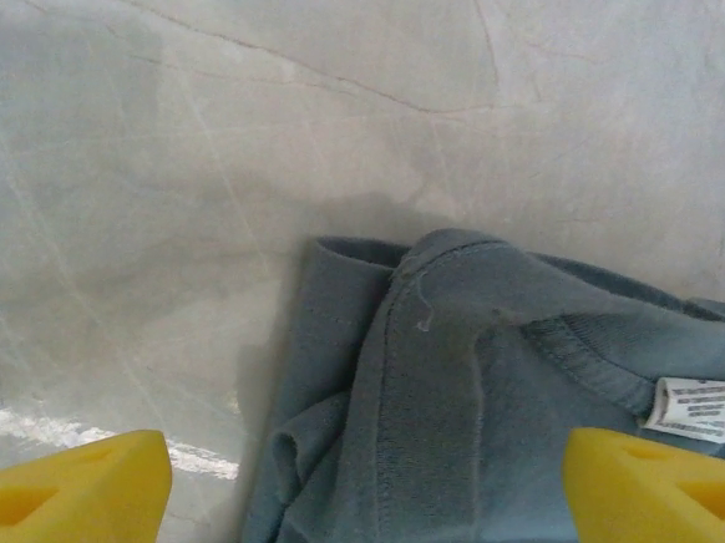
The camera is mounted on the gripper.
Which is closer to the camera if you compare the white care tag at column 699, row 409 and the point at column 186, row 26? Reply in plain English. -> The point at column 186, row 26 is closer to the camera.
I want to know how far the point at column 637, row 182 is from the camera. Answer in cm. Reply in plain English. -> Looks like 17.7 cm.
The point at column 9, row 371 is how far from the point at column 637, row 182? Answer in cm. Reply in plain English. -> Just about 19.7 cm.
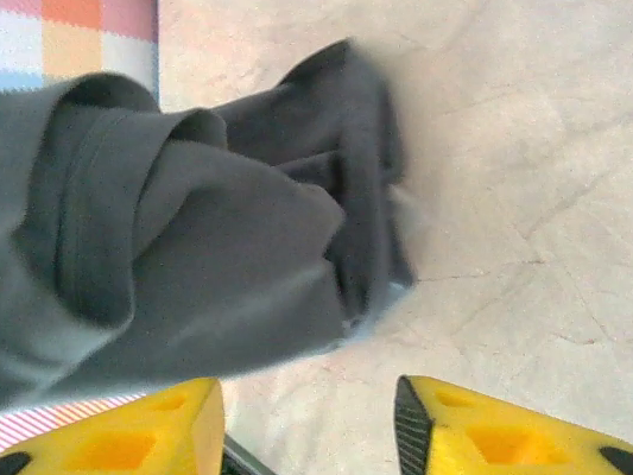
Which is closer to the camera if you compare the point at column 491, row 441 and the point at column 466, row 221? Reply in plain English. -> The point at column 491, row 441 is closer to the camera.
I want to know how far the point at column 628, row 290 is from the camera. Answer in cm. Reply in plain English. -> Looks like 26.0 cm.
The point at column 628, row 290 is how far from the point at column 194, row 21? Answer in cm. Reply in plain English. -> Just about 61.8 cm.
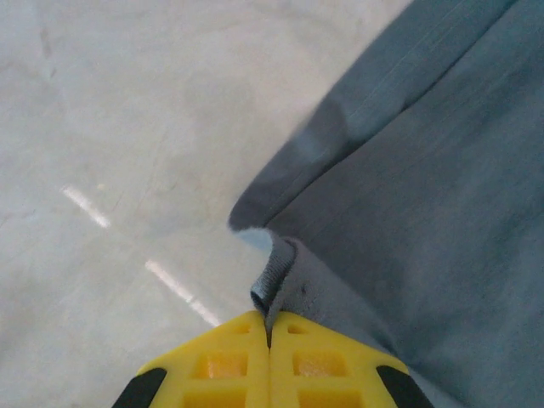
I want to know how far the point at column 229, row 198 is from the camera. Answer in cm. Reply in plain English. -> Looks like 15.8 cm.
The t-shirt at column 442, row 195 is how far from the glossy table at column 102, row 127? Answer in cm. Reply in plain English. -> Just about 16.6 cm.
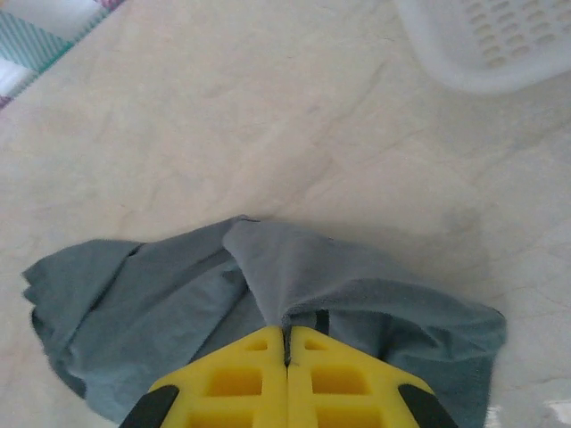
I want to know how far the point at column 279, row 163 is from the camera. Answer in cm. Reply in plain English. -> Looks like 34.8 cm.
The point at column 270, row 37 is how far from the point at column 508, row 170? Answer in cm. Reply in plain English. -> Just about 25.1 cm.
